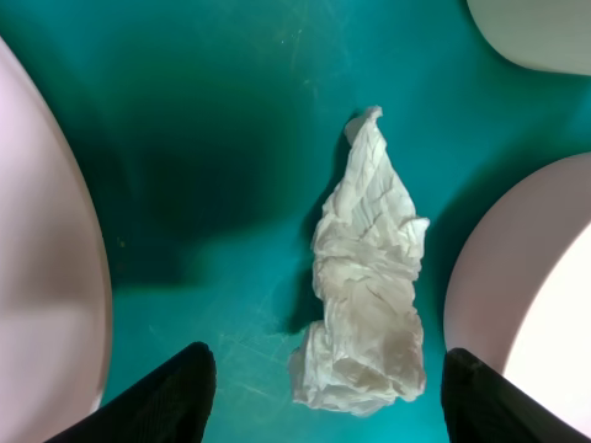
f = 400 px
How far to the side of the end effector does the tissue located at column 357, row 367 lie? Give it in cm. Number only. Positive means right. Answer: +0.8
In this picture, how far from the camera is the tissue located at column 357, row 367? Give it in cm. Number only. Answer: 10.8
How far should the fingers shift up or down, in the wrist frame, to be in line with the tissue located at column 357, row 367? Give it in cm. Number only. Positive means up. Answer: -1.1
